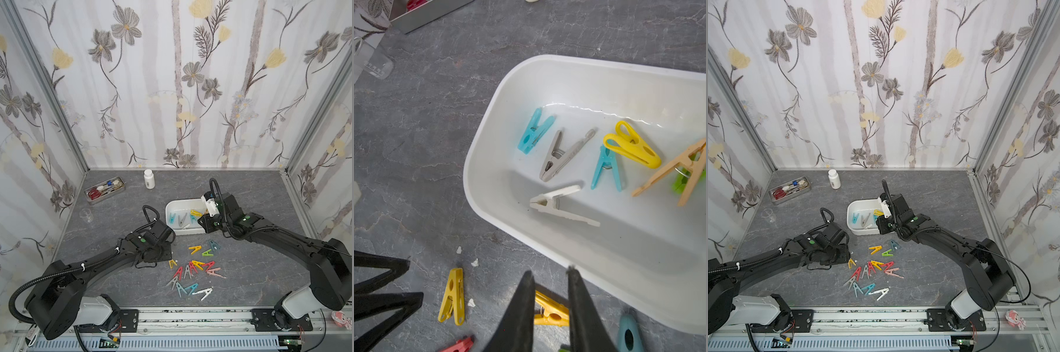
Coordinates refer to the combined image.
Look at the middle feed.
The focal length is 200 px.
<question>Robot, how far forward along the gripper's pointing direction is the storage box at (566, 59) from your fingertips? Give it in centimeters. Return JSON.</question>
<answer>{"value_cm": 15.4}</answer>
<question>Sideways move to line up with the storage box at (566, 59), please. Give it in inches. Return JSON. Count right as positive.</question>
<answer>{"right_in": 0.7}</answer>
